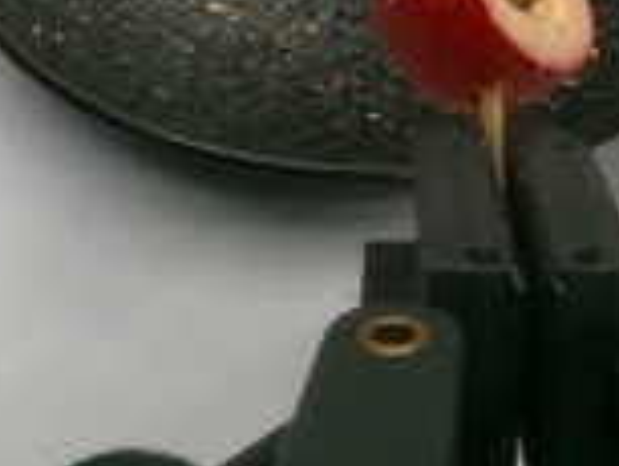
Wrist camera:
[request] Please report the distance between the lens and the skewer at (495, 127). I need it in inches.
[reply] 4.2in
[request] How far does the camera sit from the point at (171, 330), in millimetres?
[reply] 178mm
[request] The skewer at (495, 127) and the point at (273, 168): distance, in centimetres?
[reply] 7.5cm
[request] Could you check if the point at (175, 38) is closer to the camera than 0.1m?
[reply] no
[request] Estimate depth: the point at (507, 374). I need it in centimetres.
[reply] 8.0cm
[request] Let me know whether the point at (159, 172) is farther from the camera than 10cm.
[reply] yes
